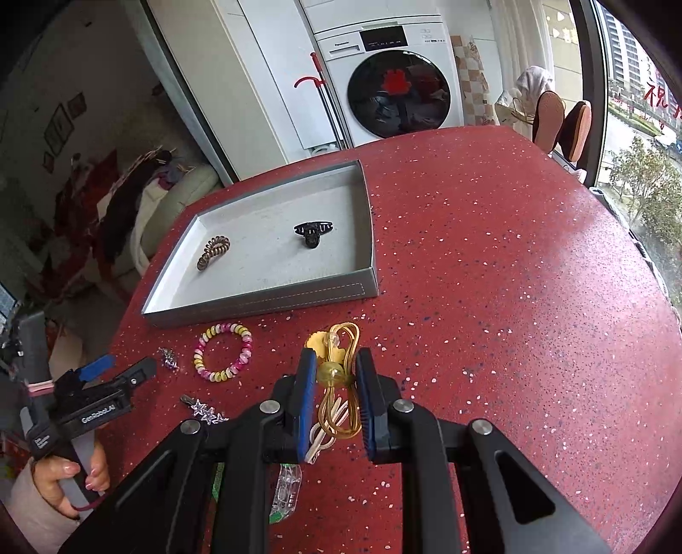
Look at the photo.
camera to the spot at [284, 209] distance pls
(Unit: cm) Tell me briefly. Roughly 36.4 centimeters from the viewpoint.
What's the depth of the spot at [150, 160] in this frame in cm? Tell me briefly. Roughly 95.9 centimeters.
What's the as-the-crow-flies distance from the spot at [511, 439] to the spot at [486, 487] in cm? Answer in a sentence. It comes to 12.4 centimeters.
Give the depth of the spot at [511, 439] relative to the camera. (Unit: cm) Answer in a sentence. The spot at [511, 439] sits about 12.0 centimeters away.
